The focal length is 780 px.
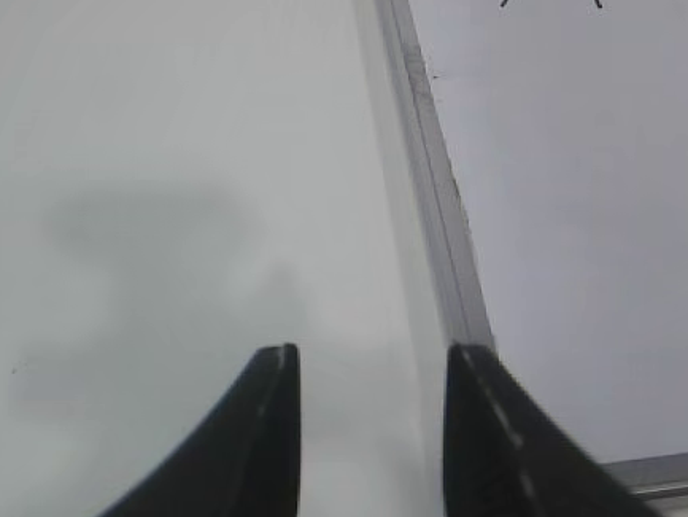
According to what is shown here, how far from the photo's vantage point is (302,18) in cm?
49.2

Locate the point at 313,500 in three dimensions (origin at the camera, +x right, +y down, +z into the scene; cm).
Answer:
(-1.2, 9.8, 33.0)

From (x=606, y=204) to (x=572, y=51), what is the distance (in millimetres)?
114

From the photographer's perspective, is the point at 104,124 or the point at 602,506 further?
the point at 104,124

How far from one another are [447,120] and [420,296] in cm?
11.4

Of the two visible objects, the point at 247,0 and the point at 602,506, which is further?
the point at 247,0

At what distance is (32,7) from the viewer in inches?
19.96

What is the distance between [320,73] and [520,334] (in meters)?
0.201

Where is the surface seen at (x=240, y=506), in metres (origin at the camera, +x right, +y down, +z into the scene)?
(-0.010, 0.024, 0.078)

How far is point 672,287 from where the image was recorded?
373mm

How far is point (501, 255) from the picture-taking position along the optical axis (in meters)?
0.386

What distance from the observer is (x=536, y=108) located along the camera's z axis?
17.20 inches

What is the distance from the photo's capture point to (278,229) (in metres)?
0.402

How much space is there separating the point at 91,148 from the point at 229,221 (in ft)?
0.319

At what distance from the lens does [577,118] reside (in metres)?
0.432

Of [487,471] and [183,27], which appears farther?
[183,27]

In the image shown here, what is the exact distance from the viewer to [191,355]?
366 mm
